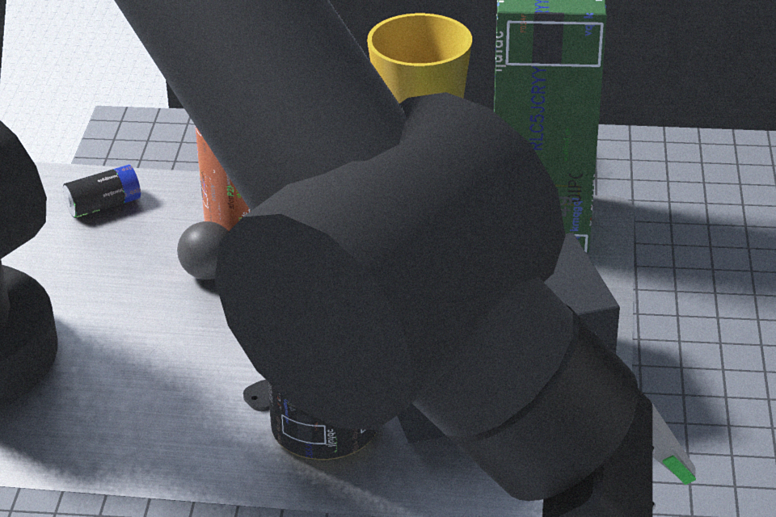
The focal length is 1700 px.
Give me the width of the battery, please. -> 25 millimetres
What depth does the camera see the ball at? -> 1136 millimetres
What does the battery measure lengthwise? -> 53 millimetres
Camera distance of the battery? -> 1213 millimetres
